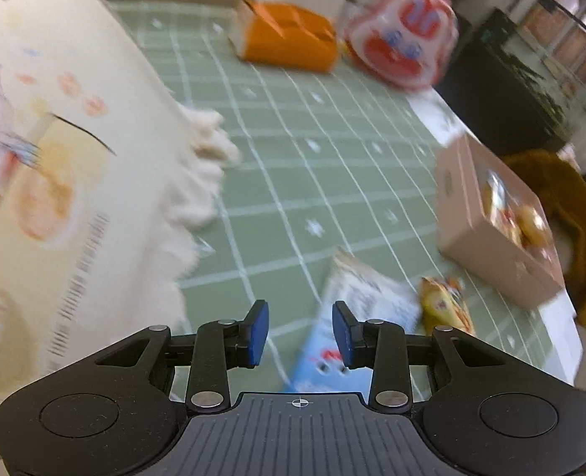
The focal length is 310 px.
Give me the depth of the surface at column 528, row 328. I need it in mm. approximately 323 mm
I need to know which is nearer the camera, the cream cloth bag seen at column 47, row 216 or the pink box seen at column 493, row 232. the cream cloth bag
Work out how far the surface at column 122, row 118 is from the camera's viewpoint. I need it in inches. approximately 6 in
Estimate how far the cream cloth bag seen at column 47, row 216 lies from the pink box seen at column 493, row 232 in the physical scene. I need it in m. approximately 0.36 m
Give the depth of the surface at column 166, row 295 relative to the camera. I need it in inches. approximately 8 in
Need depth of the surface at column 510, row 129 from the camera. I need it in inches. approximately 65 in
